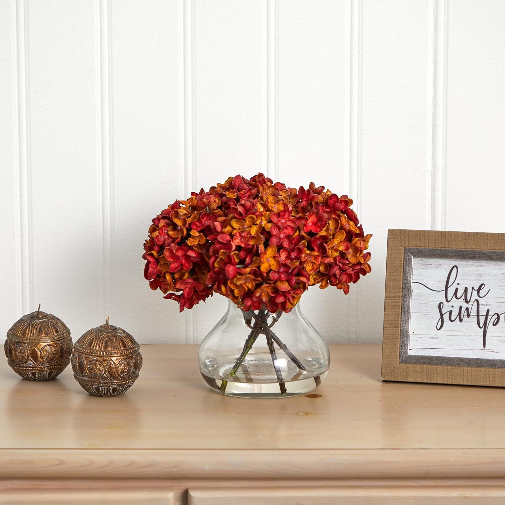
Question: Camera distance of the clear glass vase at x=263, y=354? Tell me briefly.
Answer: The distance between the lens and the clear glass vase at x=263, y=354 is 87.3 centimeters.

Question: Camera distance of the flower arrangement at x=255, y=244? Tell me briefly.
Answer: The distance between the lens and the flower arrangement at x=255, y=244 is 79.1 centimeters.

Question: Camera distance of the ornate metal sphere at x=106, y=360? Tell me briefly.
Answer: The distance between the lens and the ornate metal sphere at x=106, y=360 is 82.4 centimeters.

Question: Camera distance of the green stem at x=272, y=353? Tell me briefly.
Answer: The distance between the lens and the green stem at x=272, y=353 is 85.7 centimeters.

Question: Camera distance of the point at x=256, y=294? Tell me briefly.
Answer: The distance between the lens and the point at x=256, y=294 is 78.9 centimeters.

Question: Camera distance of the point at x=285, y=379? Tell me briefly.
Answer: The distance between the lens and the point at x=285, y=379 is 85.5 centimeters.

